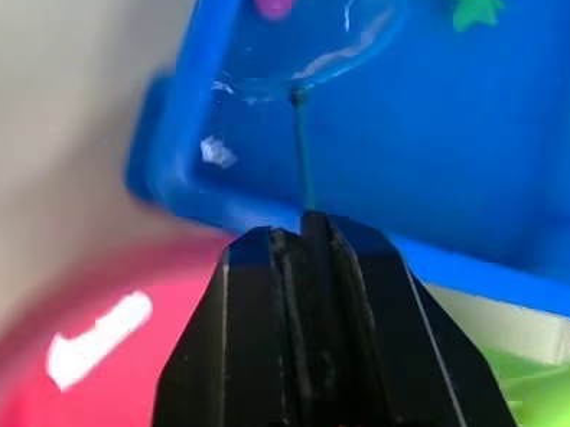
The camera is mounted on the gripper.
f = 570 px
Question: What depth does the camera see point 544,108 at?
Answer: 23.2 centimetres.

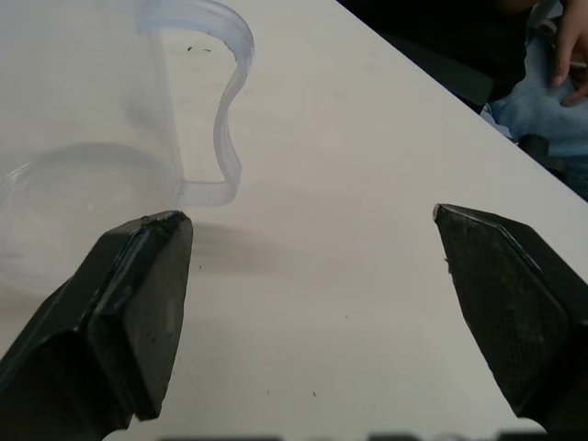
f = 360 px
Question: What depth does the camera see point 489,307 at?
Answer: 7.4 centimetres.

